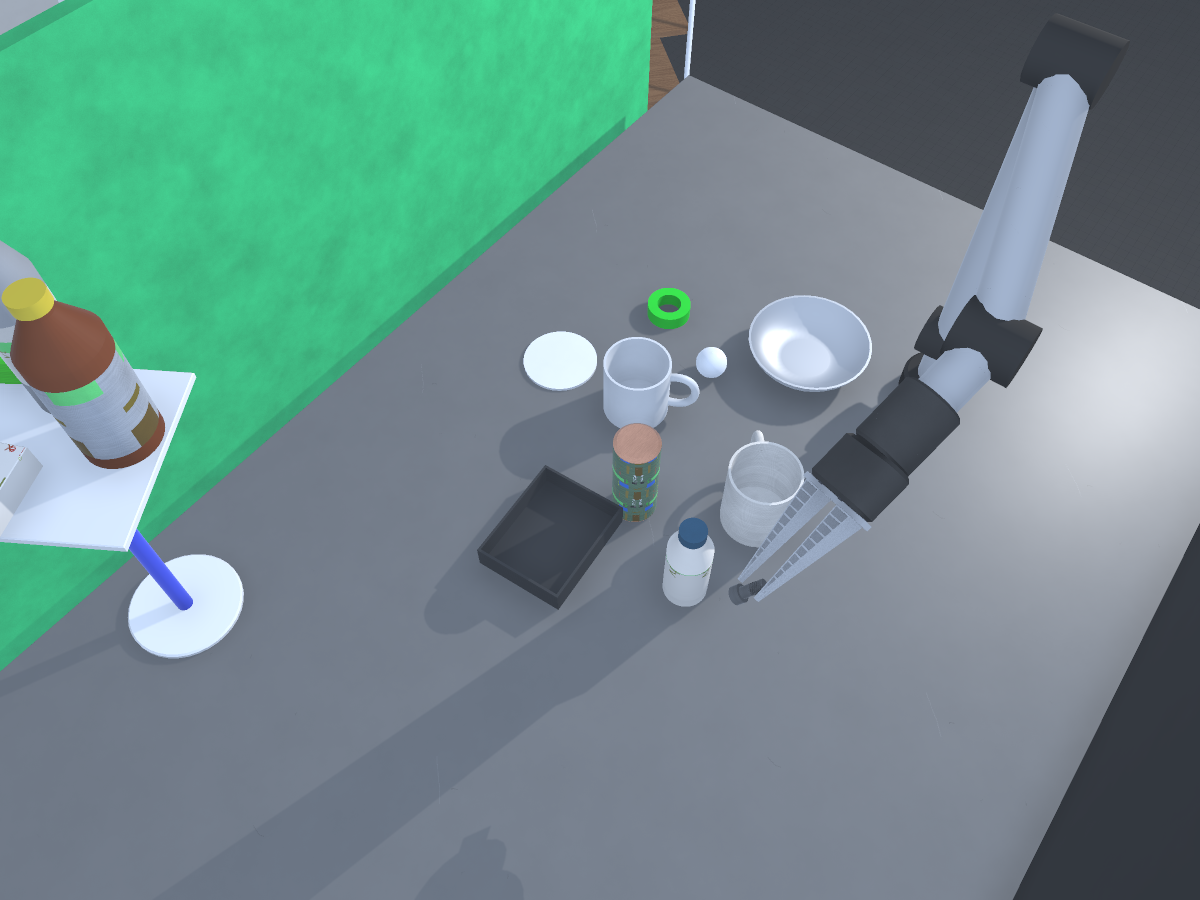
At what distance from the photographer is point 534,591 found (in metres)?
1.109

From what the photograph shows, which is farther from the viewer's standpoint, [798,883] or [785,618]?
[785,618]

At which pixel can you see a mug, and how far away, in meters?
(760, 482), 1.185 meters

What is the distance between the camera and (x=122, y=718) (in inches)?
40.98

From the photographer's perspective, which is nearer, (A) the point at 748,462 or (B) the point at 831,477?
(B) the point at 831,477

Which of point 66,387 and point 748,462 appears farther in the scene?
point 748,462

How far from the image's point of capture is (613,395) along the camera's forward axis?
3.939 feet

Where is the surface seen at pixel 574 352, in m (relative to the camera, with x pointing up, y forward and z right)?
(0.128, 1.309, -0.034)

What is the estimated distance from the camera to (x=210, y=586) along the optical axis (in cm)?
111.7

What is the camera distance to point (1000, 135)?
2.743m

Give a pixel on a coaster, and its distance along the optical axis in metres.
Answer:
(560, 361), 1.301 metres

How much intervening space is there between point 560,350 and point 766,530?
1.241 feet

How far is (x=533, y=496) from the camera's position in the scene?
3.887ft

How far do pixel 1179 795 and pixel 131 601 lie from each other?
1015 millimetres

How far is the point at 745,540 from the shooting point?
114.5 cm

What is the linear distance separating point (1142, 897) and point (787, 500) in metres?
0.515

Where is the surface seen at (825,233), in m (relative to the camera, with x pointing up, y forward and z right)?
(0.313, 1.437, 0.326)

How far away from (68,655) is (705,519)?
72.1cm

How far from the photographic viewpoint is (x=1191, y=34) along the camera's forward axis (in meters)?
2.999
